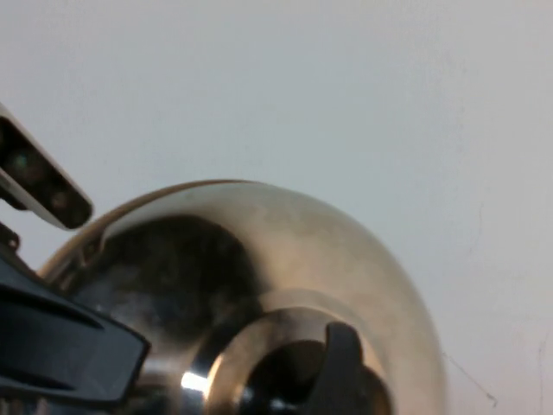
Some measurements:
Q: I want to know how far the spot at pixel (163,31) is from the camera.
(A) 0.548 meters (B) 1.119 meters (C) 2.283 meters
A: A
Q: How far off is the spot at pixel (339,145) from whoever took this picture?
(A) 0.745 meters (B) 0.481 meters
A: B
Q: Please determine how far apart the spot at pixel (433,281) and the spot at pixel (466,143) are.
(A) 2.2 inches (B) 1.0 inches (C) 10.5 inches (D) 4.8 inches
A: D
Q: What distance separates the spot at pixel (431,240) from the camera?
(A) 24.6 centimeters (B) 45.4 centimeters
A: B
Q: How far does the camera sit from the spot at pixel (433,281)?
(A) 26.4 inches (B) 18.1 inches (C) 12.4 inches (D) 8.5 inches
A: B
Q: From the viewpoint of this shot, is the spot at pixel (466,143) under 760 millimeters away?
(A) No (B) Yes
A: B
